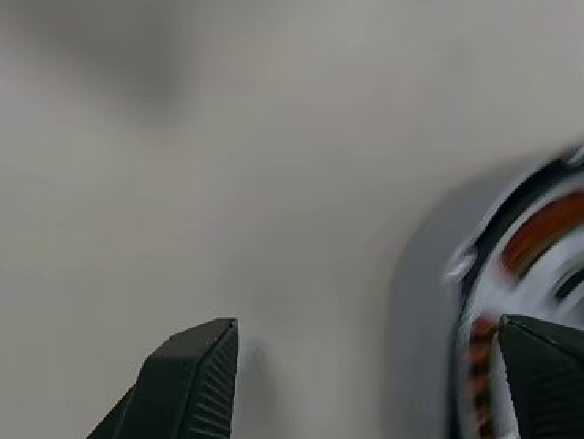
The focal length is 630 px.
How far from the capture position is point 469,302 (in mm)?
115

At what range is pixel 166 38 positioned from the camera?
0.406ft

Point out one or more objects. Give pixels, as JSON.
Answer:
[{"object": "housing", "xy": [430, 291]}]

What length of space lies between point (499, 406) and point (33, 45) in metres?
0.108

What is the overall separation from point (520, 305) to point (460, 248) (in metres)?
0.016

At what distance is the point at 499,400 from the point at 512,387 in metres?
0.014

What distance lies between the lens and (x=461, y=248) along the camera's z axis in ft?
0.385

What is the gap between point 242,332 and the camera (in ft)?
0.396

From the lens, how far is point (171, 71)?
0.405ft

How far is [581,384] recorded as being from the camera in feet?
0.238

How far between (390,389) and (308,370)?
0.062ft

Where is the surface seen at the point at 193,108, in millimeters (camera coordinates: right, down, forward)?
(-19, -21, 124)

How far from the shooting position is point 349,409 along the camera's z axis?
0.125 metres

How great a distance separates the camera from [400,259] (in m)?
0.135

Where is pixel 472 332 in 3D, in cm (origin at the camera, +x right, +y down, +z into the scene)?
(3.4, 2.1, 11.4)
